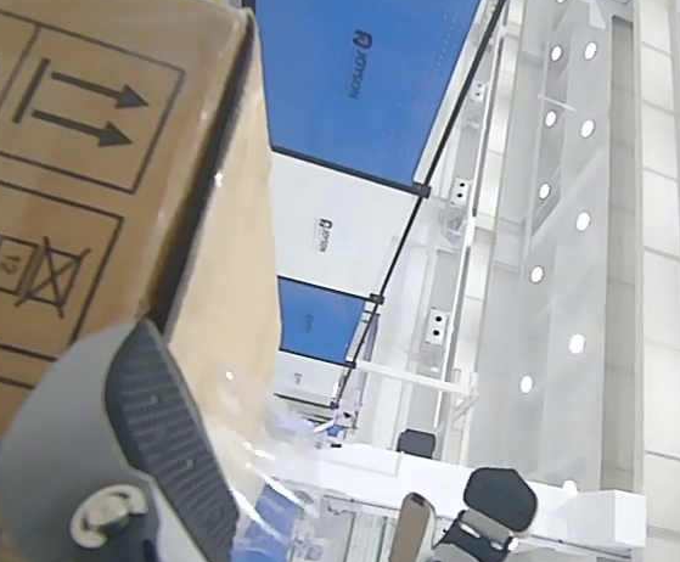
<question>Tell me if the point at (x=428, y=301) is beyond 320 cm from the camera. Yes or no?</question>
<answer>Yes</answer>
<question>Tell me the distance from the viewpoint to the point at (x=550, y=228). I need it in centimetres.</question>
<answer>About 699.9 cm</answer>
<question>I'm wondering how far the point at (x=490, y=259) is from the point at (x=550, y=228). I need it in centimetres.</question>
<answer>About 83.8 cm</answer>
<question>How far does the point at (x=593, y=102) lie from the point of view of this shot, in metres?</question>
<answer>About 7.024 m</answer>
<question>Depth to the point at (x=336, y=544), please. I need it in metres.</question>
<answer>About 6.574 m</answer>
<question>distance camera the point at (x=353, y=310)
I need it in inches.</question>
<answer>About 172.1 in</answer>
